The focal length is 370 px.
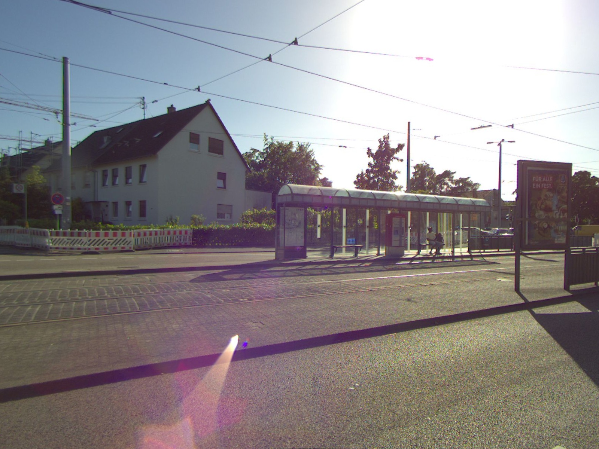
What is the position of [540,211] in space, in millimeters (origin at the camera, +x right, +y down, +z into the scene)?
(5553, -282, 8328)

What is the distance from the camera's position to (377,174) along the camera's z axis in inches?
1505

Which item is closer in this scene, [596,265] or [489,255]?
[596,265]

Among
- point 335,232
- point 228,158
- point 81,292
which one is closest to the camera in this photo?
point 81,292

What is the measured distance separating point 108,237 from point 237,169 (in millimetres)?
15559

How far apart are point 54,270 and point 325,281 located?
7.30 meters

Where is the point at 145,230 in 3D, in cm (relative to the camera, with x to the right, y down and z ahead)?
(-849, 33, 2058)

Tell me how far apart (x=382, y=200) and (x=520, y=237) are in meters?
8.35

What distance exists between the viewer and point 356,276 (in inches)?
408

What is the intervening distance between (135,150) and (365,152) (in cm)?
2121

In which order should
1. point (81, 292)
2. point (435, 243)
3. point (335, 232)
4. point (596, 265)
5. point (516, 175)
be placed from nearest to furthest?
point (81, 292) < point (516, 175) < point (596, 265) < point (435, 243) < point (335, 232)

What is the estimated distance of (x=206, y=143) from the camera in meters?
32.1

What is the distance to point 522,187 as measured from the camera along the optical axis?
324 inches

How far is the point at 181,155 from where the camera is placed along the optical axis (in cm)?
2997

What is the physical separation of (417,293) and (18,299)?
7677 millimetres

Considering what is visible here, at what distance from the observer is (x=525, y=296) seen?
7437 millimetres

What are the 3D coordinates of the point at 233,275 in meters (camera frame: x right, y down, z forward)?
(-1.87, 1.39, 10.47)

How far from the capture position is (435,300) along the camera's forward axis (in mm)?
6927

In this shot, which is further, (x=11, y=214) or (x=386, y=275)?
(x=11, y=214)

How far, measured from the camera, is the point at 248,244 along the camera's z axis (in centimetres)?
2390

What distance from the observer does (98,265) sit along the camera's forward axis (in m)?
11.8

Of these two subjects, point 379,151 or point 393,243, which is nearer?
point 393,243

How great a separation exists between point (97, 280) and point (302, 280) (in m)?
5.12
